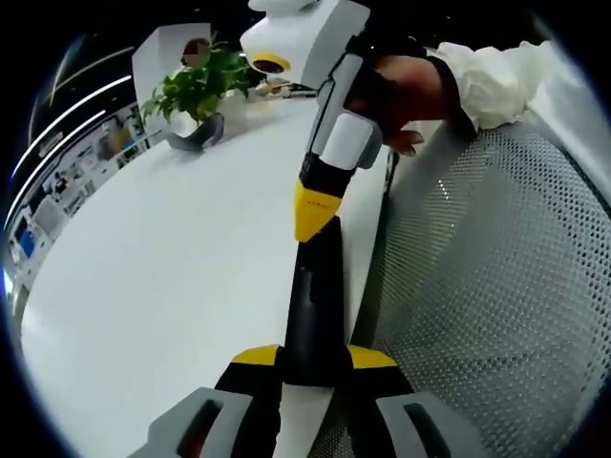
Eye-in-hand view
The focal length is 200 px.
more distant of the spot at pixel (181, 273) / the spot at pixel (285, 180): the spot at pixel (285, 180)
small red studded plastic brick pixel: no small red studded plastic brick visible
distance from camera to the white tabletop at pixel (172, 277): 16.4 cm
